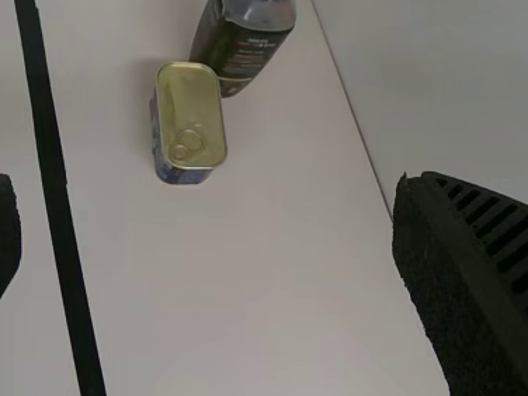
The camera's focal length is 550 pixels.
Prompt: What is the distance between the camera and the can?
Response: ~0.474 m.

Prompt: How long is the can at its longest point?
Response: ~0.107 m.

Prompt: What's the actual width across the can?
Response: ~0.060 m.

